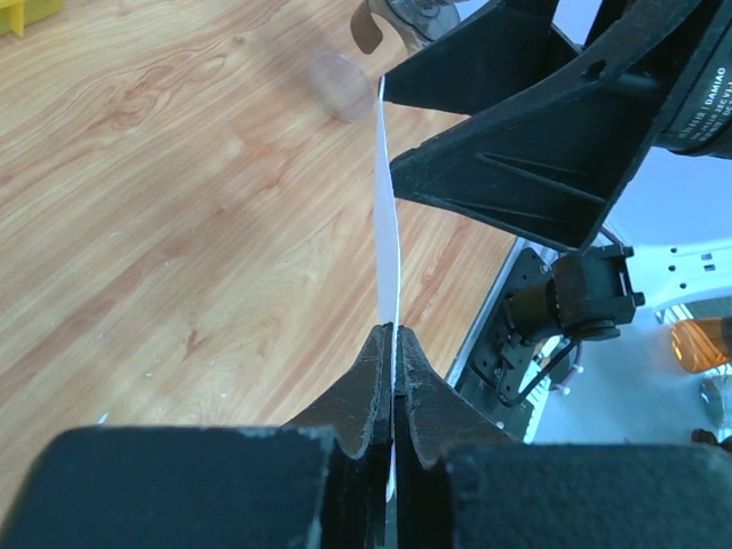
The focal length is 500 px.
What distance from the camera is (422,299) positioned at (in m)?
0.508

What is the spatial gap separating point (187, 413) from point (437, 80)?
0.903 ft

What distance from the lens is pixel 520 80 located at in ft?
0.830

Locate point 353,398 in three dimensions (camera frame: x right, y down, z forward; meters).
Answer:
(-0.002, 0.022, 0.089)

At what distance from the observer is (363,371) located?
10.5 cm

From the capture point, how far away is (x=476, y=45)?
0.793ft

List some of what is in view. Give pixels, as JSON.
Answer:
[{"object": "filter", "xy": [388, 219]}]

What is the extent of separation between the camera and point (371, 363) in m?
0.109

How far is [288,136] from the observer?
0.477 metres

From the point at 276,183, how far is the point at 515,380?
0.325 metres

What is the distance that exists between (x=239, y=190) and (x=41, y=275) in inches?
6.28

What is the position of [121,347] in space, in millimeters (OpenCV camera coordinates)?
(-166, 49, 345)

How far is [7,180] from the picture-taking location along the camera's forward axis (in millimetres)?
338

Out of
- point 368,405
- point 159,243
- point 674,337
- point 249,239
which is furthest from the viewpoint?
point 674,337

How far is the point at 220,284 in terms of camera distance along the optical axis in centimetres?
39.6

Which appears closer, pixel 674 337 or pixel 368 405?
pixel 368 405

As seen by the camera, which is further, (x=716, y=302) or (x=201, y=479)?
(x=716, y=302)

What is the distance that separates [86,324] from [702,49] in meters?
0.360
